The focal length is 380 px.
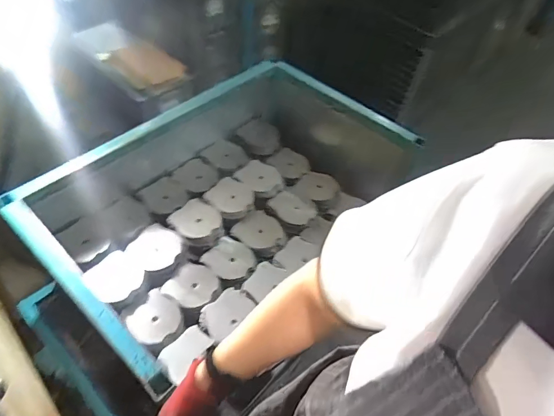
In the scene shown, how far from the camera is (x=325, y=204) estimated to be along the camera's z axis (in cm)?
138.0

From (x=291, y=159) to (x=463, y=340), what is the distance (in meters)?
1.292

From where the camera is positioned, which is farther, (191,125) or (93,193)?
(191,125)

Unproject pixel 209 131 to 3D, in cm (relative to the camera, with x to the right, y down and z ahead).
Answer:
(-25.2, -28.6, 140.6)

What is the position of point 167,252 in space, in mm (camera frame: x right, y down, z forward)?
(-338, 138, 1157)

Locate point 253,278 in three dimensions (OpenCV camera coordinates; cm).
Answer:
(-7.1, 21.2, 113.5)

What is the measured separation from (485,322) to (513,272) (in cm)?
2.9

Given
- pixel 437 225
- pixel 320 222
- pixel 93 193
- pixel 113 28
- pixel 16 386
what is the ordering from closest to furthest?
pixel 437 225
pixel 16 386
pixel 93 193
pixel 320 222
pixel 113 28

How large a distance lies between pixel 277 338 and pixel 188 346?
1.990 feet

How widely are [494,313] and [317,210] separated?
3.776 feet

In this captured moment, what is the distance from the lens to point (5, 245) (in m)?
1.203

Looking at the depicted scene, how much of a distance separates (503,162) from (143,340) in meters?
0.971

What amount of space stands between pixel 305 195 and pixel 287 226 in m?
0.151

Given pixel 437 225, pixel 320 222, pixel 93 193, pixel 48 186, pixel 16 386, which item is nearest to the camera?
pixel 437 225

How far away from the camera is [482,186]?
0.212 meters

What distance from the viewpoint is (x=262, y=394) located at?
610 mm

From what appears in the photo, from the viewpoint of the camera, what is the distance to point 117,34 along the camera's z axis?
2487 mm

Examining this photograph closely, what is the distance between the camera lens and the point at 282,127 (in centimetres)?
153.3

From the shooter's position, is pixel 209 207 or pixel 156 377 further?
pixel 209 207

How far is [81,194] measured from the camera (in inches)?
43.16

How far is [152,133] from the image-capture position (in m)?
1.240

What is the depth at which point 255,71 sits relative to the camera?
4.370ft

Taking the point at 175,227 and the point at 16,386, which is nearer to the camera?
the point at 16,386
